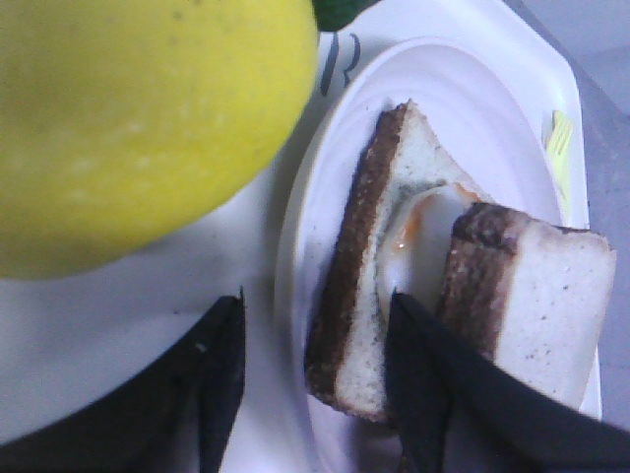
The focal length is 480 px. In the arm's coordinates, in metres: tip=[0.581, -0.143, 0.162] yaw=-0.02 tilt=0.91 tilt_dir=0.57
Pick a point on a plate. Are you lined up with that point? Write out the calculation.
Plate: at (477, 120)
Going straight down, the gripper lands at: (219, 336)
Gap right in the image: about 0.147 m
Gap up in the image: about 0.098 m
Image right, in the arm's axes = (cos(yaw), sin(yaw)) = (cos(-0.02), sin(-0.02)) = (1.000, -0.020)
Image up, in the arm's axes = (-sin(yaw), cos(yaw)) = (0.020, 1.000)
Move = gap right * image right + gap up * image up = 0.147 * (1.000, -0.020) + 0.098 * (0.020, 1.000) = (0.149, 0.095) m
New position = tip + move = (0.581, -0.143) + (0.149, 0.095) = (0.730, -0.048) m
Distance to move = sqrt(0.149^2 + 0.095^2) = 0.177 m
Lined up (within 0.02 m)? 0.177 >= 0.02, so no
